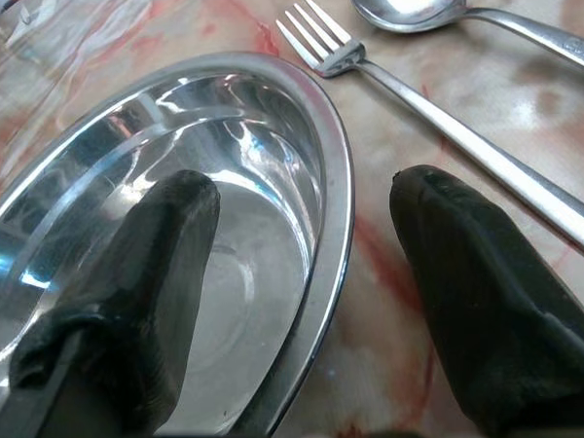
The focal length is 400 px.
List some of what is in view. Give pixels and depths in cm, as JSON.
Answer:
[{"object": "spoon", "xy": [440, 12], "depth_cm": 15.2}, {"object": "fork", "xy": [440, 114], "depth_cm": 12.5}]

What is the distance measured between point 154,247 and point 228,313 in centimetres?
6.5

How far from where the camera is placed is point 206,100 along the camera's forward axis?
144 mm

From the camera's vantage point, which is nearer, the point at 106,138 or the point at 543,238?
the point at 543,238

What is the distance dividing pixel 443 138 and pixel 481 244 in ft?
0.232

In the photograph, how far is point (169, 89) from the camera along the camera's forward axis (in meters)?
0.146

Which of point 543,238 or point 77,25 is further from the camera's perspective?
point 77,25

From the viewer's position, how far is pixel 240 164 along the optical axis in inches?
5.78

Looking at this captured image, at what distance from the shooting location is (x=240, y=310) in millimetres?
122

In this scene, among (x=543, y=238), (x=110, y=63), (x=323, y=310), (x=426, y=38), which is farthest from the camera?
(x=110, y=63)

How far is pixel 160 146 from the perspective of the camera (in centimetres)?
16.4

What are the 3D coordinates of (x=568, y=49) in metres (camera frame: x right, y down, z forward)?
(0.084, -0.052, 0.119)

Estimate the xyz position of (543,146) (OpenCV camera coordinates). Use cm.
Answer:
(6.9, -2.0, 10.7)

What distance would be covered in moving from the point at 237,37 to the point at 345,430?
21.8 centimetres

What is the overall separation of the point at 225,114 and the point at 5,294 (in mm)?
111

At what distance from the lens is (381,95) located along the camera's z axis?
0.481 ft

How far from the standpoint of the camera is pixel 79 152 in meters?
0.162

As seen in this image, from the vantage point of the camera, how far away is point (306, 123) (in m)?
0.108
